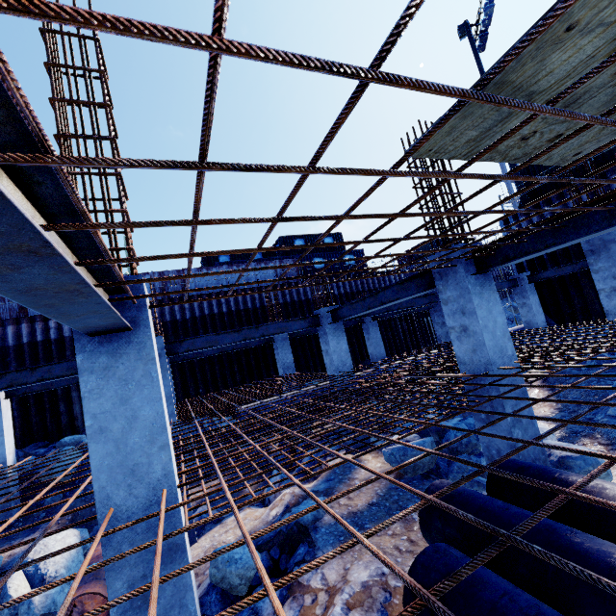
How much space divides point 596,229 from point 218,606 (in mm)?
7070

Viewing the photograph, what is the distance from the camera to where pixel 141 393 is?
2799 mm

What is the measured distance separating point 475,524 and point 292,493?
683 centimetres

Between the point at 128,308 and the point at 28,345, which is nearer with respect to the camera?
the point at 128,308

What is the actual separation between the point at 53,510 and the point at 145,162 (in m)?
13.2

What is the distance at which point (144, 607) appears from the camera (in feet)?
8.24

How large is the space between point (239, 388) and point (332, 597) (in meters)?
7.94

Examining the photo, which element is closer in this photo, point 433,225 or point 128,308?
point 128,308

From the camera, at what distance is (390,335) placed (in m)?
22.0

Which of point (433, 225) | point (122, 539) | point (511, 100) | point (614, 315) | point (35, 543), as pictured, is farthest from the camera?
point (614, 315)

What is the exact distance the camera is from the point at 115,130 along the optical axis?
3.57 m

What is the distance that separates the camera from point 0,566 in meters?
7.55

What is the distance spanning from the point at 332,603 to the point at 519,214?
695 inches

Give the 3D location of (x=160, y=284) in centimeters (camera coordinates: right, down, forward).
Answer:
(-914, -146, 1905)

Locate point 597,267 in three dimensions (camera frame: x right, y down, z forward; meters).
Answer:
(6.80, -0.96, 7.24)

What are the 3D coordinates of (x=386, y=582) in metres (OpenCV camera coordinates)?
(1.04, 3.63, 4.07)

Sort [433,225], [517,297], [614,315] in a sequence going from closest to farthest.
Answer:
1. [433,225]
2. [614,315]
3. [517,297]

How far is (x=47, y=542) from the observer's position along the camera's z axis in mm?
7266

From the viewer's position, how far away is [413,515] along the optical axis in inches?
215

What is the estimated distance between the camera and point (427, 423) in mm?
2881

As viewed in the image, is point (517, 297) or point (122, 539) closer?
point (122, 539)

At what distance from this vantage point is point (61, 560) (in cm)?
684

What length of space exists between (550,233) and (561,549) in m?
3.41
